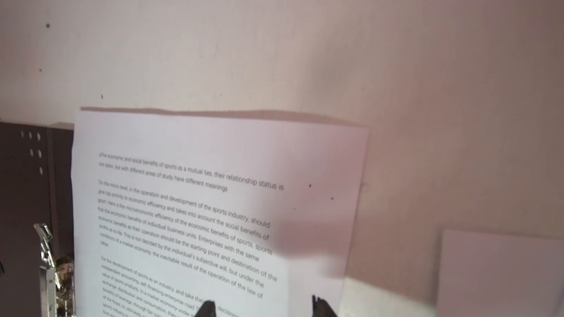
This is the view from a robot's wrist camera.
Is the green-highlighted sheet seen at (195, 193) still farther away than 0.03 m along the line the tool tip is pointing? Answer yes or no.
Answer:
yes
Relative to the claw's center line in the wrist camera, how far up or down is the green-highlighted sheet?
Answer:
up by 0.021 m
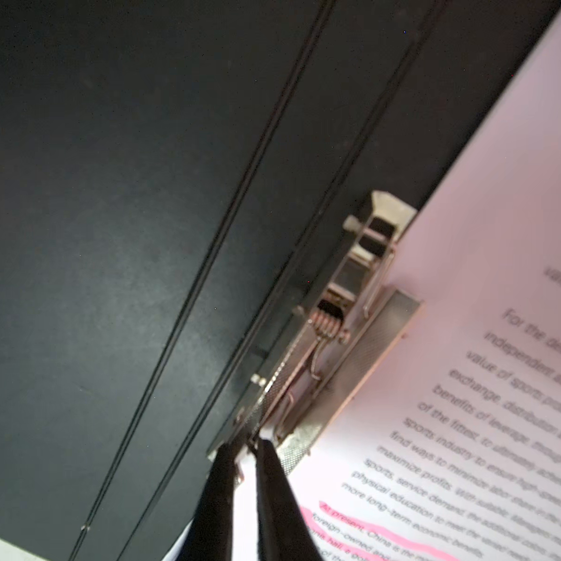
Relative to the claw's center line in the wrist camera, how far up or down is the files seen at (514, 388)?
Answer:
up by 0.021 m
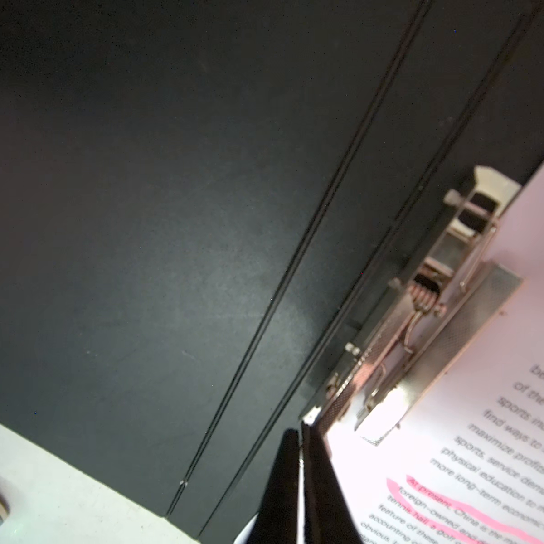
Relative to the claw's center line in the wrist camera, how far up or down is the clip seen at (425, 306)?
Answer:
up by 0.041 m
